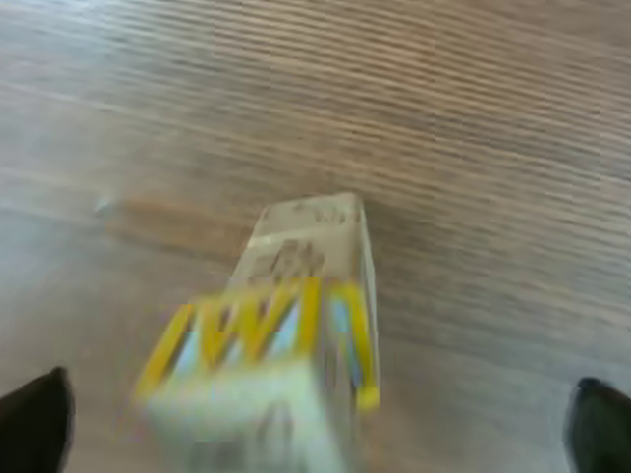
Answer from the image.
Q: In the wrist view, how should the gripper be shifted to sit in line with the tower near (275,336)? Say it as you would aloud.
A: left one centimetre, then up one centimetre
